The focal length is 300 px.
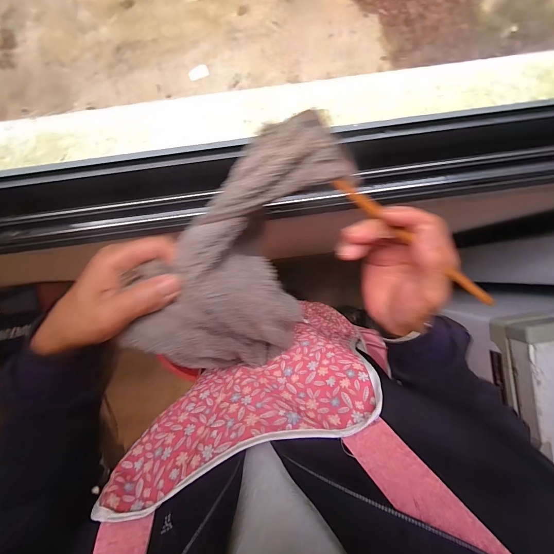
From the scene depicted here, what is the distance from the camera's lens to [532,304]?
2.264ft

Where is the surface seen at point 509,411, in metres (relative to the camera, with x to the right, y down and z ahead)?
(0.275, 0.159, 0.359)

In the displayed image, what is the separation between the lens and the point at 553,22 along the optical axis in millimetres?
1626

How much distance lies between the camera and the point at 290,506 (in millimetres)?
198

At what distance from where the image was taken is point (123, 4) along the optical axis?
1.722m

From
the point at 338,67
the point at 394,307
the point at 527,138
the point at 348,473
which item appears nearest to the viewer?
the point at 348,473

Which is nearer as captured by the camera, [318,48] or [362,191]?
[362,191]

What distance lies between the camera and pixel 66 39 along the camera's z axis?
169.2 cm

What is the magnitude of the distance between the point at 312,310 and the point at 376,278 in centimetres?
33.2

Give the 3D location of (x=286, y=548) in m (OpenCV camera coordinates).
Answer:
(0.005, 0.159, 0.179)

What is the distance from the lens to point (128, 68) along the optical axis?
1747 mm

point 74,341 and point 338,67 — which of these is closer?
point 74,341

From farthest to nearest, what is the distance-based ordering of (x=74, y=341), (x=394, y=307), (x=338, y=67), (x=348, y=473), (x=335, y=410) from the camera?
(x=338, y=67), (x=394, y=307), (x=335, y=410), (x=74, y=341), (x=348, y=473)

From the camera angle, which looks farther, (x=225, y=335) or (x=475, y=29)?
(x=475, y=29)

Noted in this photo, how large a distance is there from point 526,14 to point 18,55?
9.324 ft

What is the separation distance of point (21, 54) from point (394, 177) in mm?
2372

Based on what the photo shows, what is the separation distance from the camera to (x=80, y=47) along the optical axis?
1665mm

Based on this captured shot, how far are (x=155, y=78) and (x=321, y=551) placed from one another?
2191 millimetres

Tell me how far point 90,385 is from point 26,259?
115.6 centimetres

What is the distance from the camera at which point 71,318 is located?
0.229m

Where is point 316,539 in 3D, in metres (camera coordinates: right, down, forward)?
(0.023, 0.154, 0.178)

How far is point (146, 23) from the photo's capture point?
5.662ft

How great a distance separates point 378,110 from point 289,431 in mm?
432
